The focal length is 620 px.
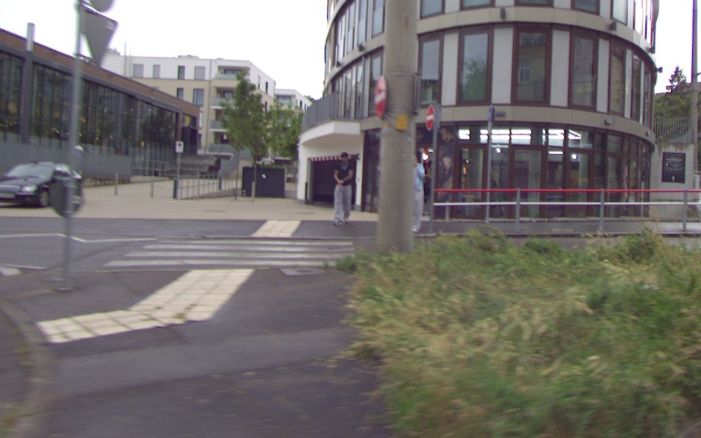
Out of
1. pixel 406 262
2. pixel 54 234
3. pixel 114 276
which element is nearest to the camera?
pixel 406 262

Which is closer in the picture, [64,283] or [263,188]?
[64,283]

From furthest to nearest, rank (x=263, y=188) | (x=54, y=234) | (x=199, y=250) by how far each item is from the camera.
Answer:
(x=263, y=188), (x=54, y=234), (x=199, y=250)

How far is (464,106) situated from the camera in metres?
18.8

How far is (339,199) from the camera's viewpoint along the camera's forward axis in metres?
16.5

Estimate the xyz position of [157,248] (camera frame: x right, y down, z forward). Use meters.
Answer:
(-3.58, 0.52, 11.93)

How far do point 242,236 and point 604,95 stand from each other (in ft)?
39.0

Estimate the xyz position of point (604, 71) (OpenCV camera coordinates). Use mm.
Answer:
(7875, -4377, 18613)

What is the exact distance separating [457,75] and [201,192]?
21195 mm

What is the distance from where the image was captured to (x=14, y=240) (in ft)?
41.2

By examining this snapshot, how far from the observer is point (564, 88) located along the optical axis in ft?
59.2

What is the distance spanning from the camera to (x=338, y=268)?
9261mm

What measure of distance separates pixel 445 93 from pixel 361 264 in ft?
39.0

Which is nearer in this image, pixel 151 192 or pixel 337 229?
pixel 337 229

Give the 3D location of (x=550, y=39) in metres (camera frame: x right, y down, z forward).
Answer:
(5.95, -5.12, 17.89)

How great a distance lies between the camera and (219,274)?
8919 mm

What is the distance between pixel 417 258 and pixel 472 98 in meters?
12.0

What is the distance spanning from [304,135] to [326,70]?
621 cm

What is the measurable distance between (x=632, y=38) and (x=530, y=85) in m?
4.32

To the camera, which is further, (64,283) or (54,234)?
(54,234)

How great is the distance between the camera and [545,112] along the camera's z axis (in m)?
17.8

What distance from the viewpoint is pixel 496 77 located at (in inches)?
718

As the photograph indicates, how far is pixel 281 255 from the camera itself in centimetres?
1136
